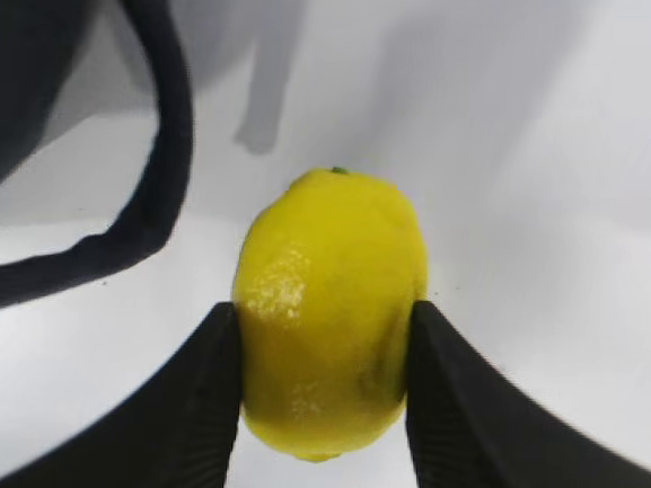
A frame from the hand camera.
- What's the range from the camera to the yellow lemon in centimetres? Answer in a sentence. If it isn't there, say 'none'.
- Its depth is about 10.9 centimeters.
- Which has the larger distance to the camera, the spot at pixel column 354, row 347 or the spot at pixel column 6, row 446? Tell me briefly.
- Farther: the spot at pixel column 6, row 446
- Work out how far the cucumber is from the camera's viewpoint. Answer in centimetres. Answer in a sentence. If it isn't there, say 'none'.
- none
